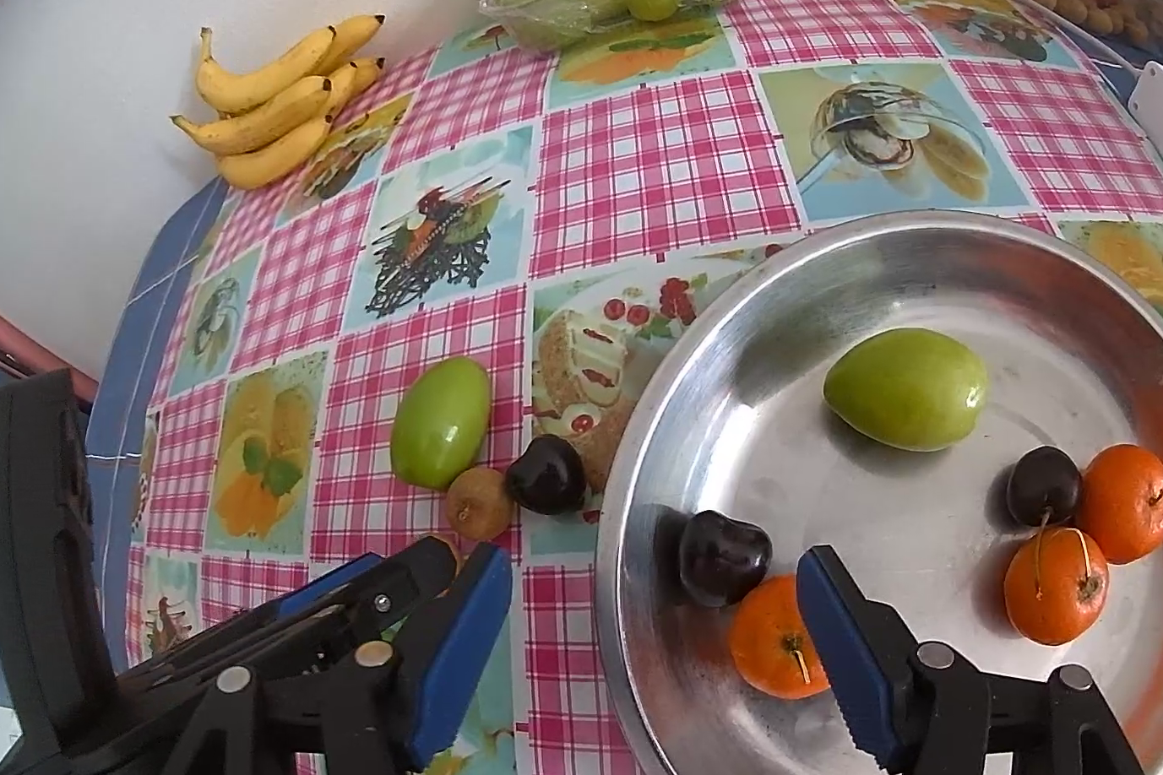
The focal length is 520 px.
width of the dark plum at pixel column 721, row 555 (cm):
3
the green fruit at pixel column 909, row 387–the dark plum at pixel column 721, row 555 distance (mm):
75
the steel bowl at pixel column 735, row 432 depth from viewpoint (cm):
18
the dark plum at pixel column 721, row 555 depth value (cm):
15
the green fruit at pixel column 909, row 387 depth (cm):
14
